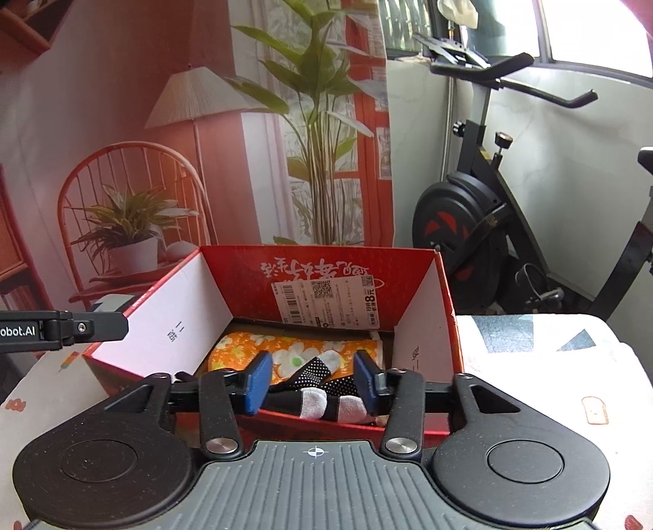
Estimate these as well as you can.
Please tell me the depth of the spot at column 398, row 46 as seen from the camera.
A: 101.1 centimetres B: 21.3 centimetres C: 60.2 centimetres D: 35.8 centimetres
A
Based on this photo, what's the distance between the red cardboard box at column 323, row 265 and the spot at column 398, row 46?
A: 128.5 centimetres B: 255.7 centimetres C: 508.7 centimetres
A
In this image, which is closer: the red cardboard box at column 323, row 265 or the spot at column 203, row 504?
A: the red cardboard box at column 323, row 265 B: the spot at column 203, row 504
B
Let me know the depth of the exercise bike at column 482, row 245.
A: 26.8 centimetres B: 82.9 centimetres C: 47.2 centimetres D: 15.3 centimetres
B
